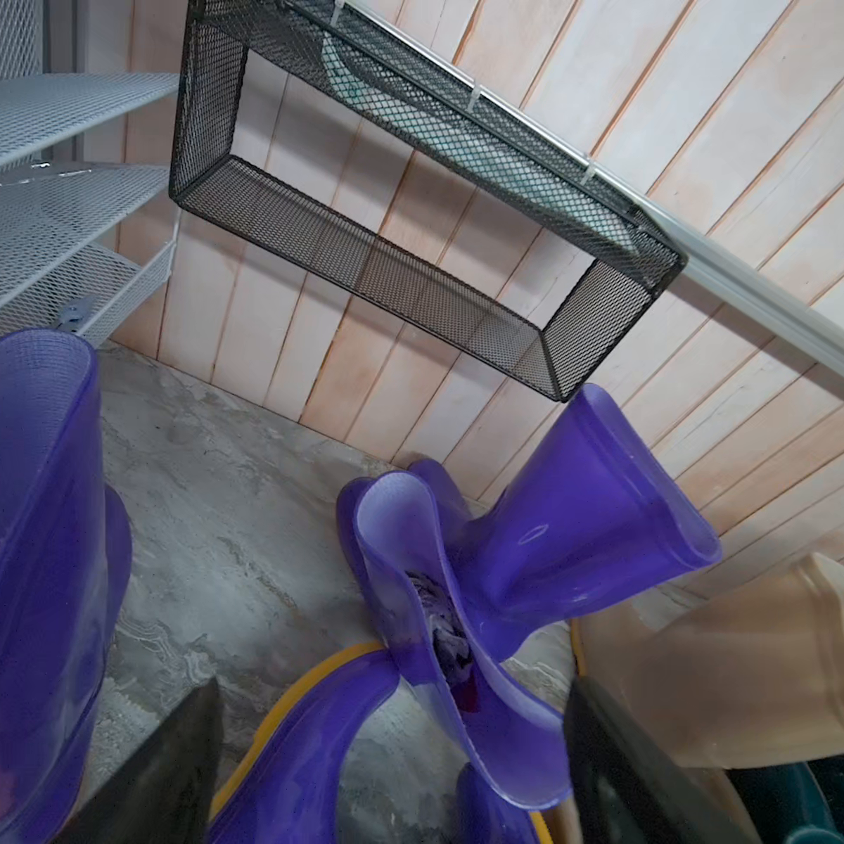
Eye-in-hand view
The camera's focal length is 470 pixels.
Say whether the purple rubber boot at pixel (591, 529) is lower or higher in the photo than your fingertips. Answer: higher
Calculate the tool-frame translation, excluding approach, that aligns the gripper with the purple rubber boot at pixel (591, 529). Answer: 15.6 cm right, 14.5 cm down
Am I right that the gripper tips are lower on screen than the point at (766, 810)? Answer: no
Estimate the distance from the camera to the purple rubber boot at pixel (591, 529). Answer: around 37.3 cm
